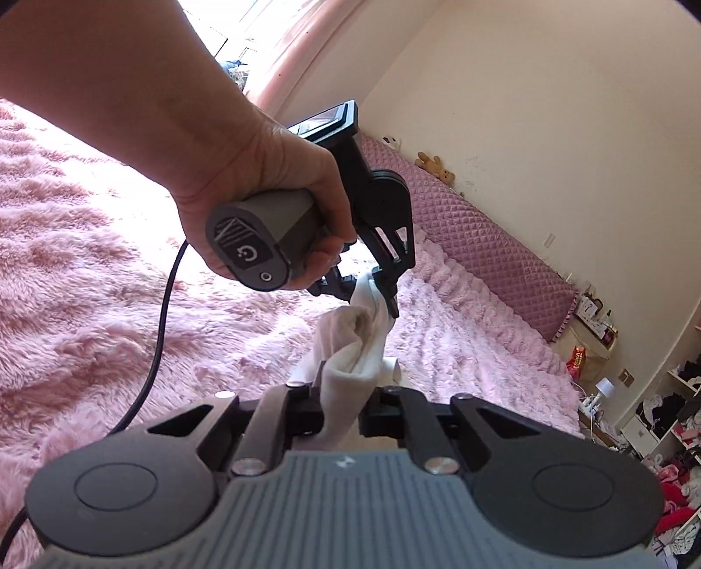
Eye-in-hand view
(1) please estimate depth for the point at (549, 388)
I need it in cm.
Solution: 112.0cm
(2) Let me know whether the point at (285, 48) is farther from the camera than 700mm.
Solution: yes
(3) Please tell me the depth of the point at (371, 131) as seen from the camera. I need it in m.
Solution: 2.147m
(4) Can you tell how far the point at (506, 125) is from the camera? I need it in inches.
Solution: 73.1in
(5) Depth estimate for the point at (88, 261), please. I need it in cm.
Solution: 25.1cm
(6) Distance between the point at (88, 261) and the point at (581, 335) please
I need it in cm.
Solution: 225.1cm
